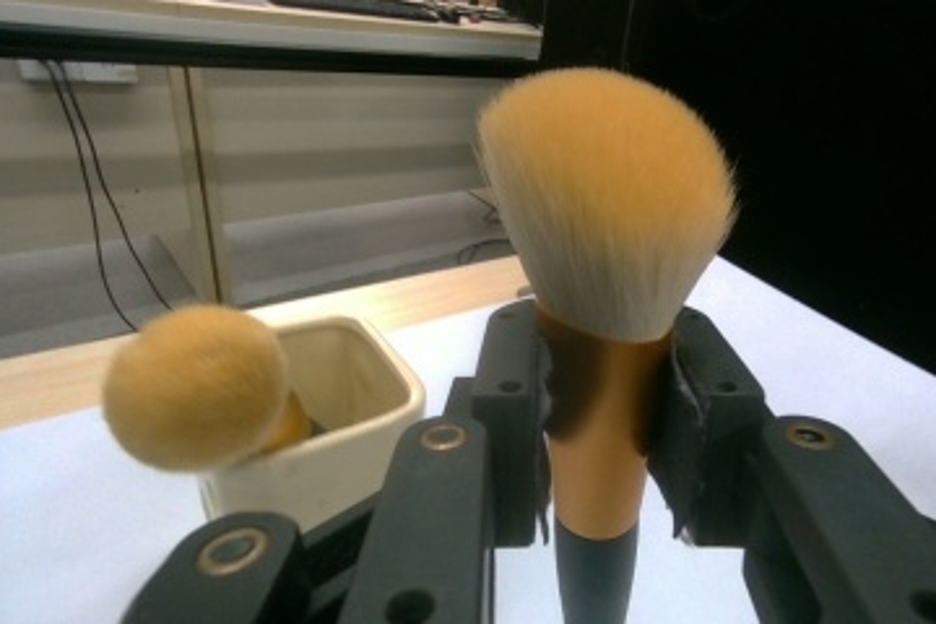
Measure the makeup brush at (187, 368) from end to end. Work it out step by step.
True span ≈ 4.4 cm
Edges: (166, 314), (226, 464)
Apparent span = √((226 − 166)² + (464 − 314)²) = 162 px
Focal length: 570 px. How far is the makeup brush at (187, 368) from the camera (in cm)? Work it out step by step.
Distance from the camera = focal length × true span ÷ apparent span = 570 × 4.4 ÷ 162 = 15.5 cm
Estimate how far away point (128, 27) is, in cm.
83.1
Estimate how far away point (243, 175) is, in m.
1.38
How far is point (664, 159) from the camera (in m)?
0.07
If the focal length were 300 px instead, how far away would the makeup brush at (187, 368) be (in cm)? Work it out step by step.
Distance from the camera = focal length × true span ÷ apparent span = 300 × 4.4 ÷ 162 = 8.1 cm
